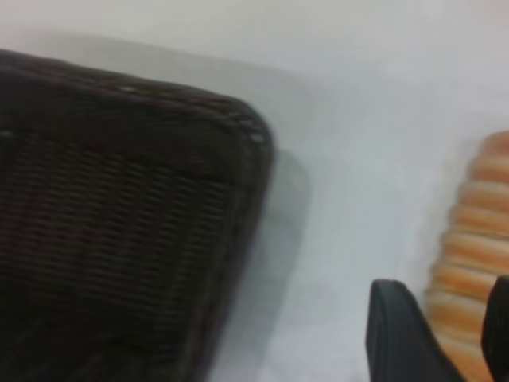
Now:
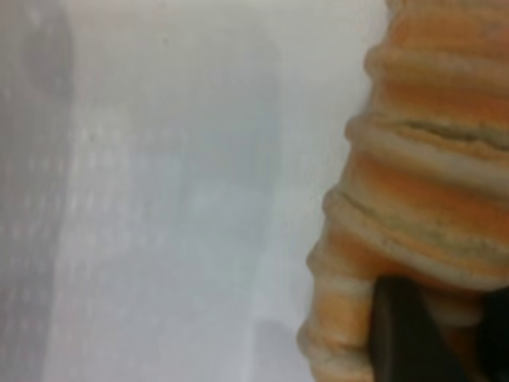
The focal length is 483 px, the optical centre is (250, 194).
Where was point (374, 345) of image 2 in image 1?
on the gripper
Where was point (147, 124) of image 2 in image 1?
[332, 241]
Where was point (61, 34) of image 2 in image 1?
[296, 198]
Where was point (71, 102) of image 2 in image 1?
[296, 227]
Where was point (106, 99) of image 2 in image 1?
[314, 228]
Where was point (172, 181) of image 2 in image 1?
[341, 268]
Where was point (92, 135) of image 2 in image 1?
[304, 243]
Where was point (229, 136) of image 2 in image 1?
[372, 251]
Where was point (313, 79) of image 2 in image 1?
[414, 231]
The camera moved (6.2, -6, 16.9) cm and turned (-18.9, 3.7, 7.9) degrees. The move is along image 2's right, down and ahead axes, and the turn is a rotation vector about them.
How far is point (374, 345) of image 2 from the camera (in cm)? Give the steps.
Same point in image 1: it moves with the camera, so can't triangulate
Depth by eye ≈ 11.1 cm
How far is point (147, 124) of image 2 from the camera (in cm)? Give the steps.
Same point in image 1: (332, 241)
Lens distortion: small
Without the rotation = (332, 241) rotated by (18.9, -3.7, -7.9) degrees = (296, 70)
Parallax in x = 296 - 147 = 149 px
Pixels from centre = 296 - 250 = 46 px
Depth = (focal length * move right - pixels from centre * move ahead) / parallax = (483 * 6.2 - 46 * 16.9) / 149 = (2994.6 - 777.4) / 149 = 2217.2 / 149 = 14.9 cm
